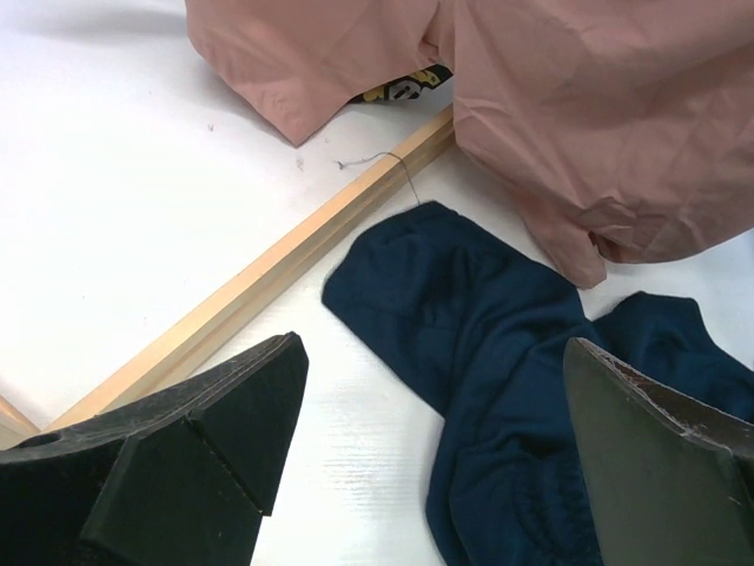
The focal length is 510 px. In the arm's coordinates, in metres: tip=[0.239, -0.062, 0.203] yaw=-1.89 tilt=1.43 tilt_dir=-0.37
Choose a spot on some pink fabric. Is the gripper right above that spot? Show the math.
Pink fabric: pixel (661, 117)
Going straight down, the gripper lands at: (343, 472)
Gap right in the image ≈ 0.147 m
Gap up in the image ≈ 0.182 m
Image right, in the arm's axes = (cos(yaw), sin(yaw)) = (cos(-1.89), sin(-1.89)) = (-0.314, -0.949)
Image up, in the arm's axes = (-sin(yaw), cos(yaw)) = (0.949, -0.314)
Move = gap right × image right + gap up × image up = 0.147 × (-0.314, -0.949) + 0.182 × (0.949, -0.314) = (0.127, -0.197) m
Target = tip + move = (0.239, -0.062) + (0.127, -0.197) = (0.366, -0.259) m
Length of the move = √(0.127² + (-0.197)²) = 0.234 m
Lined up (within 0.02 m)? 0.234 ≥ 0.02, so no
